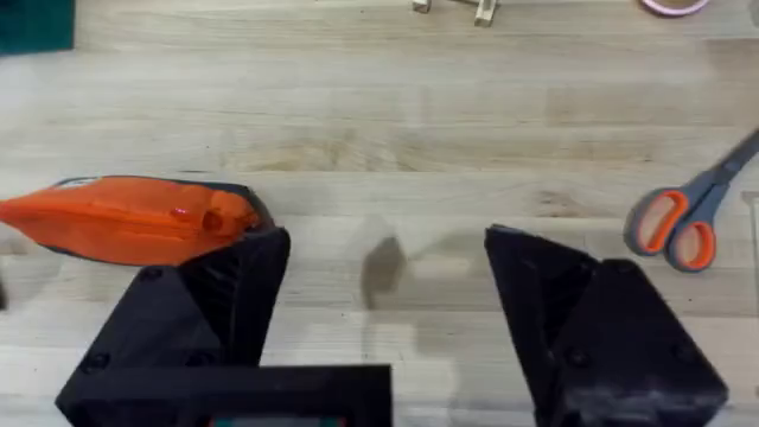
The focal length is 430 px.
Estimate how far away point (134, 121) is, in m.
0.467
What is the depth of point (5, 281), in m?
0.451
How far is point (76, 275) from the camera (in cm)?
44.7
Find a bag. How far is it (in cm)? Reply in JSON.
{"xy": [131, 220], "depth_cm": 35.3}
